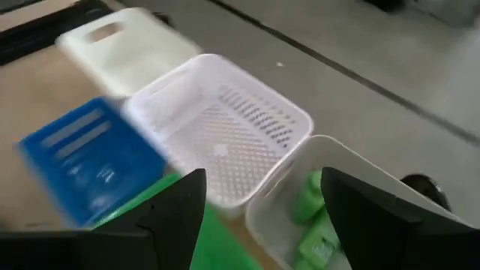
The separation between the fingertips and the green bottle at <310, 202> measures 0.141 m.
